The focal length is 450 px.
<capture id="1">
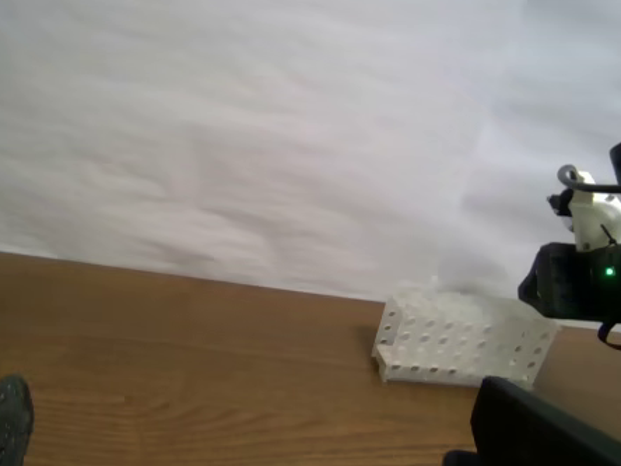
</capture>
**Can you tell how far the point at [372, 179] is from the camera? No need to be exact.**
63cm

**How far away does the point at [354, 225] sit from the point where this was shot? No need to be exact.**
65cm

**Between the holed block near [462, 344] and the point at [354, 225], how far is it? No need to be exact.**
21cm

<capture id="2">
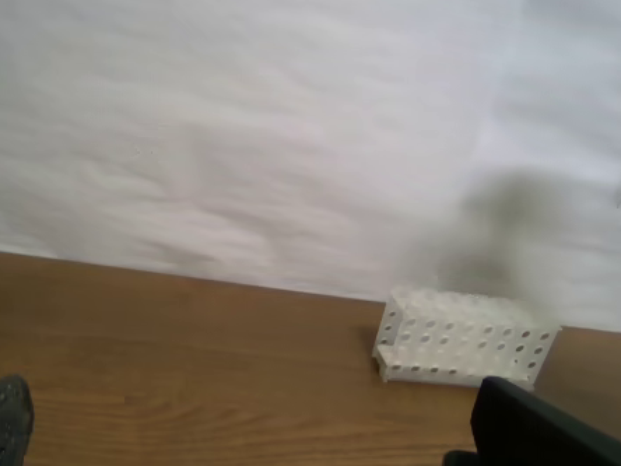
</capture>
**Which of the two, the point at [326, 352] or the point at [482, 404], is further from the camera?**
the point at [326, 352]

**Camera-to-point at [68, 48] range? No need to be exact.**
52cm

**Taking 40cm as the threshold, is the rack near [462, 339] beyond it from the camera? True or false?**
true

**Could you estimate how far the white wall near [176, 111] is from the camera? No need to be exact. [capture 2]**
56cm

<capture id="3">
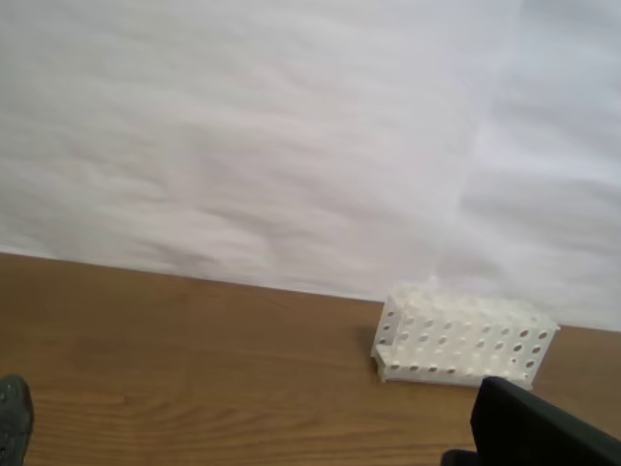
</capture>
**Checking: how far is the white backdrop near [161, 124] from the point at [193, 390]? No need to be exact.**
33cm

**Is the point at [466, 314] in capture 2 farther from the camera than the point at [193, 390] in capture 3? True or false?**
true

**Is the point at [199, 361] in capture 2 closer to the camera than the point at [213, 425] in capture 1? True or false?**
false

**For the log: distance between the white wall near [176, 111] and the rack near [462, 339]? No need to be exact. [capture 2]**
43cm

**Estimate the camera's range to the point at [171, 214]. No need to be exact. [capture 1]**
62cm

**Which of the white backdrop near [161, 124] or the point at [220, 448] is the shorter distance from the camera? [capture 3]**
the point at [220, 448]

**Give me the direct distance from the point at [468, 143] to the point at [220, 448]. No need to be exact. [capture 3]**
48cm

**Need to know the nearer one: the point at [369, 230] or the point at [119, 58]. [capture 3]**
the point at [119, 58]

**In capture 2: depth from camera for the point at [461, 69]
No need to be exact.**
59cm

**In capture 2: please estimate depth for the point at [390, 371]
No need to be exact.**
52cm

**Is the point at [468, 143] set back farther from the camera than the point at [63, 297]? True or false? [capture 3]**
true

